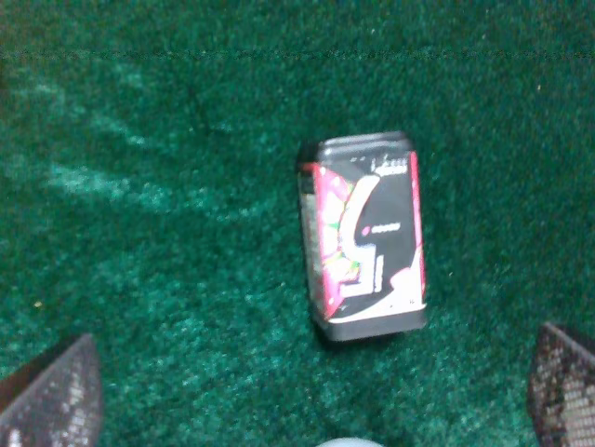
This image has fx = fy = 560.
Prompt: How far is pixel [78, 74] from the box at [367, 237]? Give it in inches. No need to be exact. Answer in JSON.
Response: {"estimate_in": 5}

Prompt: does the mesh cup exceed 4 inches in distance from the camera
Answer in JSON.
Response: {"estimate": null}

